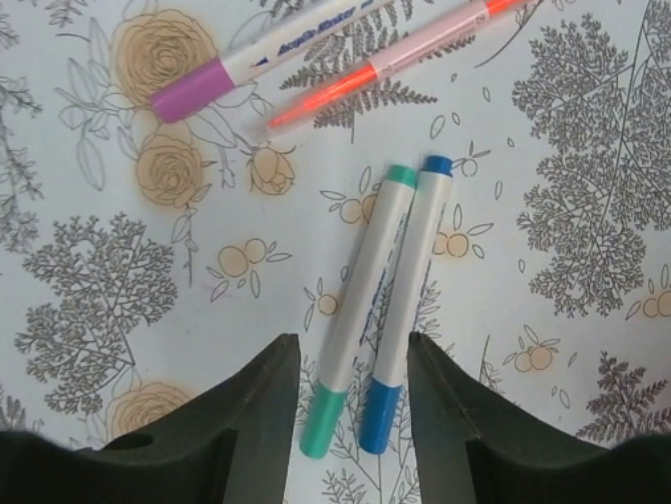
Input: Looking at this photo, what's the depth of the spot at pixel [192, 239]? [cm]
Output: Somewhere near 21.1 cm.
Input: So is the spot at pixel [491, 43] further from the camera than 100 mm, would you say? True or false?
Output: True
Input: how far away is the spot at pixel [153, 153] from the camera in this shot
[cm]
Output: Looks like 20.8 cm.
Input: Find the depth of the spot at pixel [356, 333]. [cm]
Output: Approximately 21.0 cm.
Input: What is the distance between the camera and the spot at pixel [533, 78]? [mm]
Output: Somewhere near 207 mm.
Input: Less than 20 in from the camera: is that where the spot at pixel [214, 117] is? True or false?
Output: True
